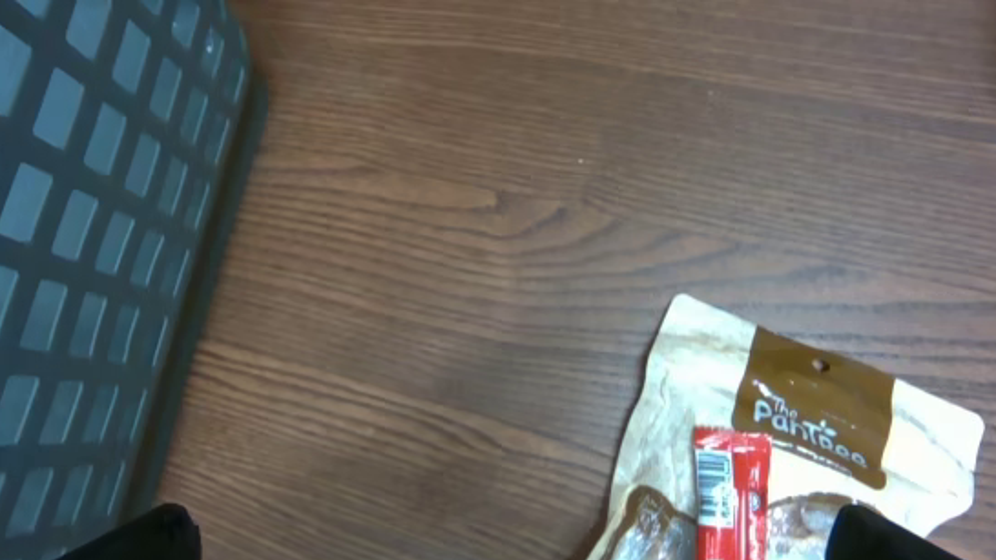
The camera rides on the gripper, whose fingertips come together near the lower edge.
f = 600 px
Where along the depth axis is the pale snack bag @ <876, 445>, counting from the camera in cm?
About 26.8 cm
Report fingertip-to-long red stick packet @ <730, 453> range. In cm, please.
About 19.8 cm
